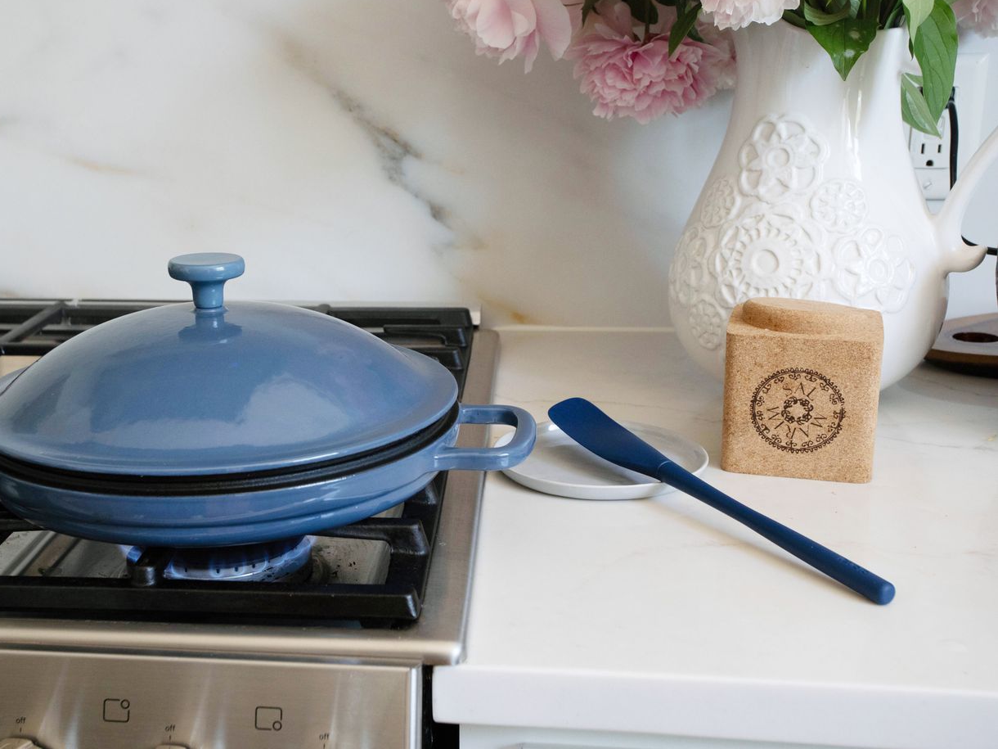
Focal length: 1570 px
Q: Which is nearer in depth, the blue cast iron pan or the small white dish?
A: blue cast iron pan
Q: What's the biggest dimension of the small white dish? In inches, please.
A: 5.2
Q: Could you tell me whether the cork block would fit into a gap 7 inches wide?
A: Yes
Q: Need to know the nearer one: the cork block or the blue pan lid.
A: blue pan lid
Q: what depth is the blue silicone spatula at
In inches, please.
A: 38.5
